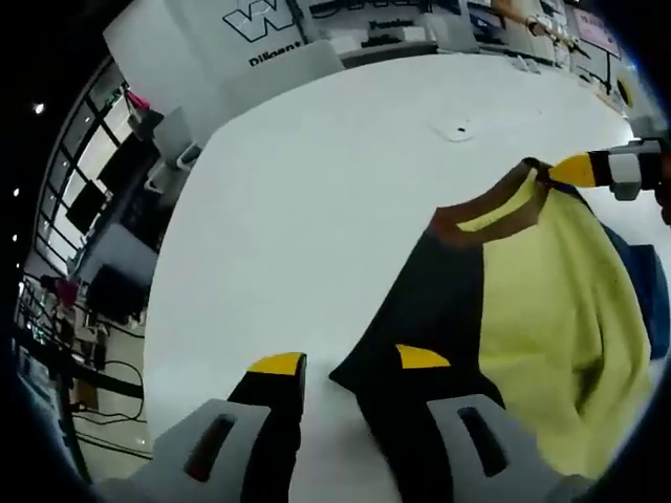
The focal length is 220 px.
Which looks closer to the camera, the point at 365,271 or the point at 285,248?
the point at 365,271

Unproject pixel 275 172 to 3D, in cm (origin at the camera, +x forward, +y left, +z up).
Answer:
(27.6, 8.8, 10.6)

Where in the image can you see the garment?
(524,314)

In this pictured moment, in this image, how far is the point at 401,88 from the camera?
34.7 centimetres

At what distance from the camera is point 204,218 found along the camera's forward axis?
276 millimetres

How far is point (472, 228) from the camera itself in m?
0.15

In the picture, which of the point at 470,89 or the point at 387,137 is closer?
the point at 387,137

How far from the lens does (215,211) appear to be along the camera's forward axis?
10.83 inches

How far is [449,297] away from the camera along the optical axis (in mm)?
123

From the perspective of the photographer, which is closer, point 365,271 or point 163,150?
point 365,271

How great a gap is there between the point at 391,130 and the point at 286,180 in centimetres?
15.1

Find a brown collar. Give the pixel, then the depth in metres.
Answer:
(493, 215), 0.146 metres

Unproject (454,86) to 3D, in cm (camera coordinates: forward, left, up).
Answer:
(31.5, -23.3, 33.7)

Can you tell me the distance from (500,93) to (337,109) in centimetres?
34.4

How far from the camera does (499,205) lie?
0.485 ft

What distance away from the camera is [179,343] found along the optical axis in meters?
0.17

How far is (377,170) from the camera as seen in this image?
0.22m

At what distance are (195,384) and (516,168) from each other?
1.220 ft

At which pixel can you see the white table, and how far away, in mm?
(314,209), 212 mm

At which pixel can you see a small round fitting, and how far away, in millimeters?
(459,131), 223 millimeters
